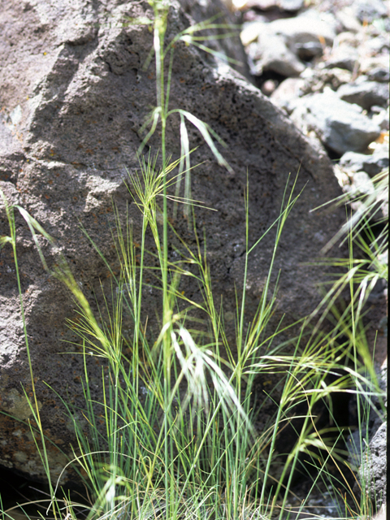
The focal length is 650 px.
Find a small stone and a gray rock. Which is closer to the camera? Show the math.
Small stone: at (335, 122), depth ≈ 105.3 cm
Gray rock: at (287, 43), depth ≈ 138.6 cm
Comparison: 105.3 < 138.6
Closer: small stone
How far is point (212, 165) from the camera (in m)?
0.849
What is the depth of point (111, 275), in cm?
79.4
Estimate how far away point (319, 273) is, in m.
0.868
